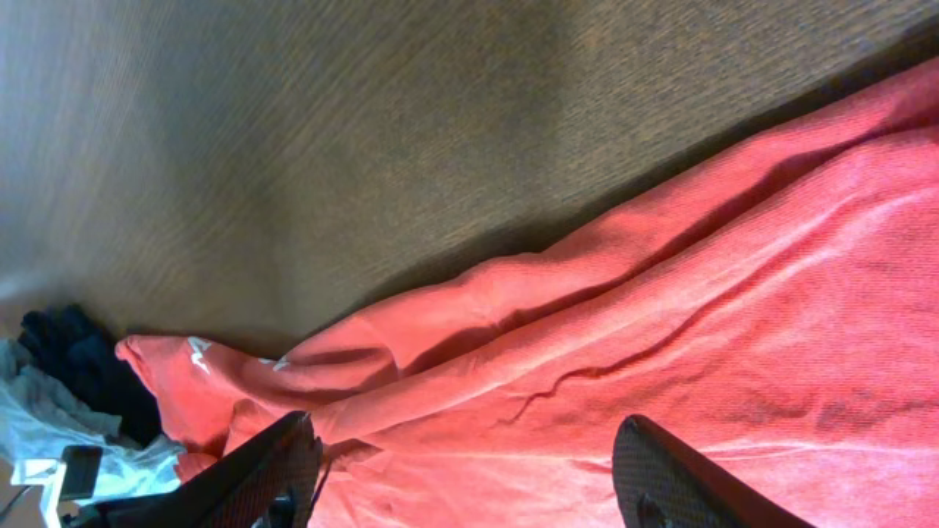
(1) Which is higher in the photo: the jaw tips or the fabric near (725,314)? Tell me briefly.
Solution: In the photo, the fabric near (725,314) appears higher than the jaw tips.
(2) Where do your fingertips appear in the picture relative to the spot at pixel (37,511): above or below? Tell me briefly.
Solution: In the picture, the fingertips are above the spot at pixel (37,511).
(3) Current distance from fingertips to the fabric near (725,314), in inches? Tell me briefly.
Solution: The gap from the gripper tips to the fabric near (725,314) is around 4.0 inches.
